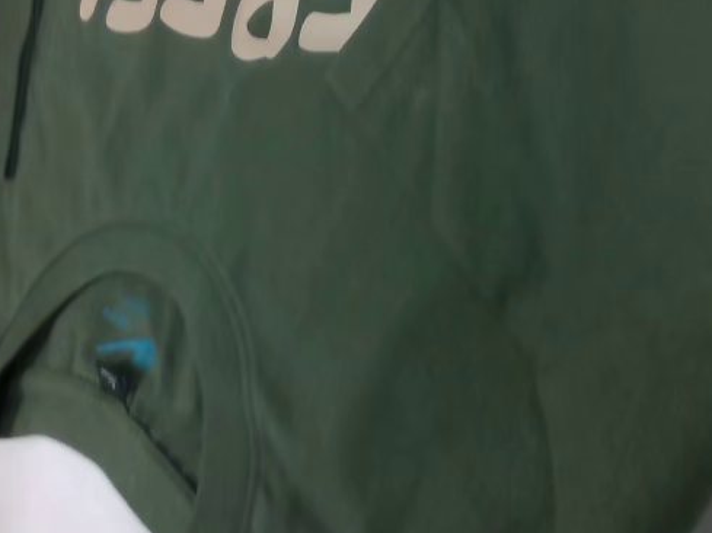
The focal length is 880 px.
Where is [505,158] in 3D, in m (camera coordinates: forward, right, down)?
(0.243, 0.041, -0.030)

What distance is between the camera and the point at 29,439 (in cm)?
37.6

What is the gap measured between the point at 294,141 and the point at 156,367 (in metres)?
0.100

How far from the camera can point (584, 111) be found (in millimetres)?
231

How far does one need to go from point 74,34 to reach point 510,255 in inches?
9.70

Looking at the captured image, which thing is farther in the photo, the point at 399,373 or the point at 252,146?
the point at 252,146

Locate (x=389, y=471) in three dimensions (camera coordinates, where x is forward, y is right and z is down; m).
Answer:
(0.254, 0.010, 0.059)

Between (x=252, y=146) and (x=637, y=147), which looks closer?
(x=637, y=147)

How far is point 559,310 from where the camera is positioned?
0.763 feet

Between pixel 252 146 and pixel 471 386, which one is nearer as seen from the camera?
pixel 471 386

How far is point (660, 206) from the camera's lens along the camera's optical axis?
0.218m

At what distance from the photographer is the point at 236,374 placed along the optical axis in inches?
11.72

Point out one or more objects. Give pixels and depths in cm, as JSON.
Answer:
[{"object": "collar", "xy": [207, 356], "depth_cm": 30.9}]

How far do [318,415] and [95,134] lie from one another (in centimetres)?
17.4

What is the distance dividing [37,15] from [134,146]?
0.358 ft

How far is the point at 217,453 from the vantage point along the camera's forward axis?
0.297m

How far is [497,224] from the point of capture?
241 mm

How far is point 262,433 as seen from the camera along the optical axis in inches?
11.18
